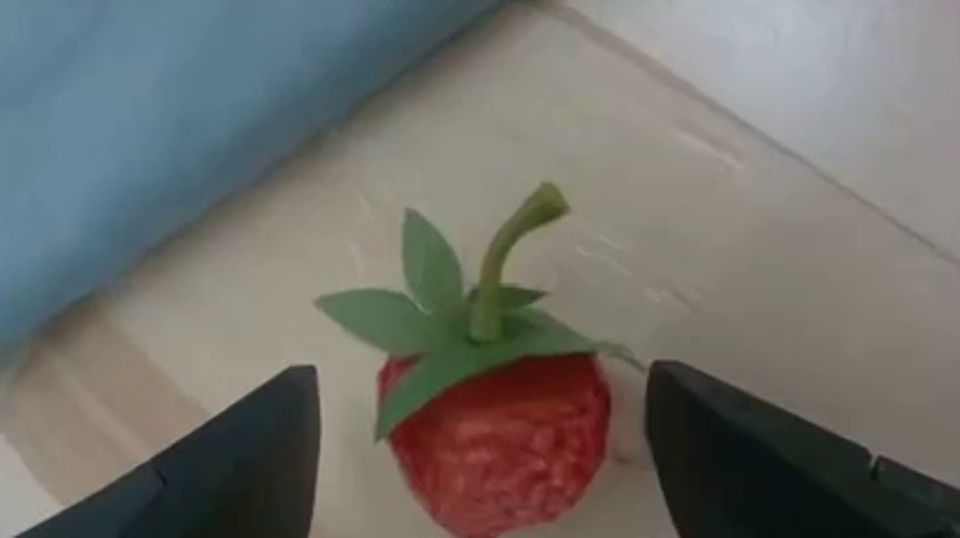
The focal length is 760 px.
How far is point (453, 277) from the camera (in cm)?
9.9
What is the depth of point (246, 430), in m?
0.08
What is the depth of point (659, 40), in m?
0.11
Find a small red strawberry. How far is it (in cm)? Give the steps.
Location: (492, 388)
Edge pixels: (427, 221), (558, 513)
Span in the image = sqrt((558 - 427)**2 + (513 - 221)**2) = 320 px
Actual span ~ 4.1 cm
Depth = focal length * actual span / span in the image = 760 * 4.1 / 320 = 9.7 cm
